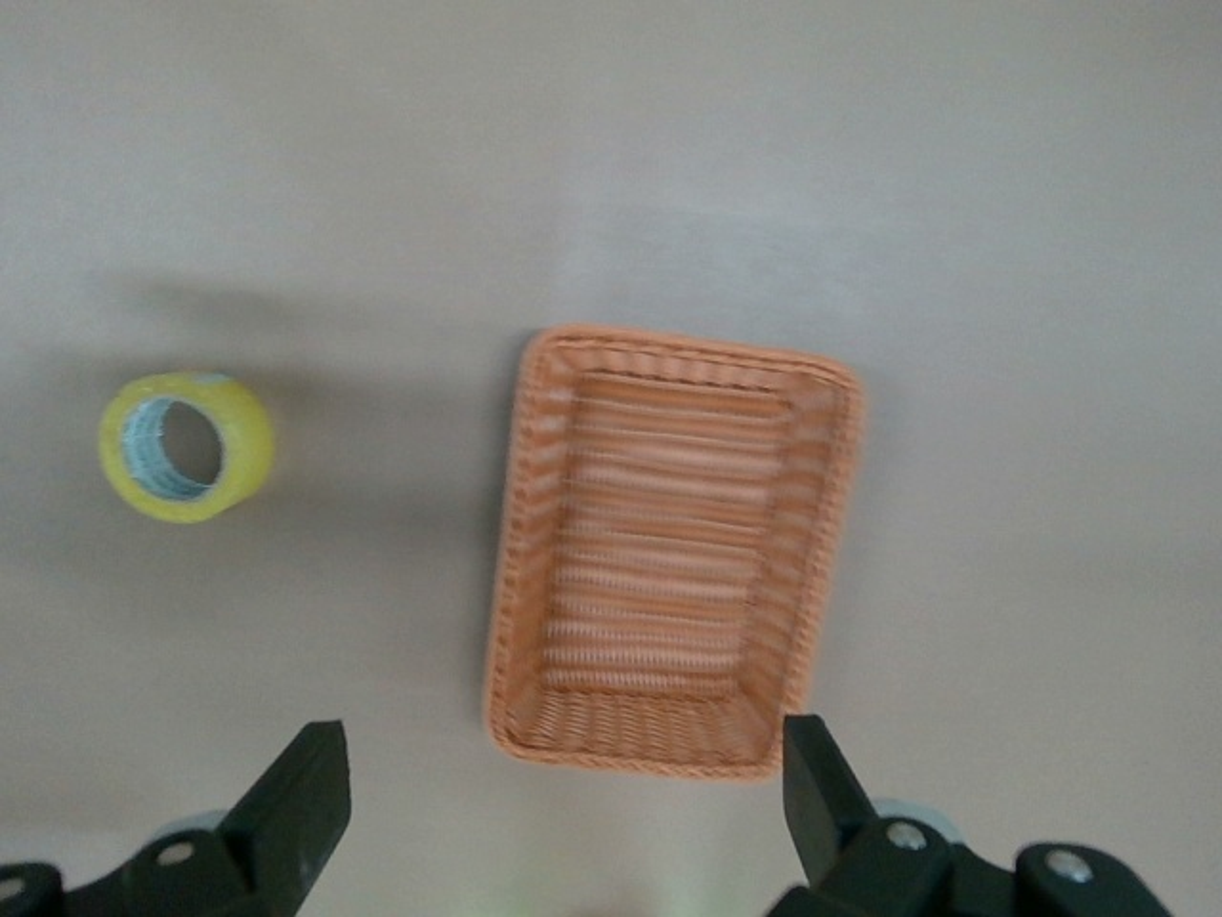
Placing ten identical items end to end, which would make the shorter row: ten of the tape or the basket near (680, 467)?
the tape
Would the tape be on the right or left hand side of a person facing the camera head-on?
right
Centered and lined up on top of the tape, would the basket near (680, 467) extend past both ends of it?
yes
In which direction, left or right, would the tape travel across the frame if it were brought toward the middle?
right
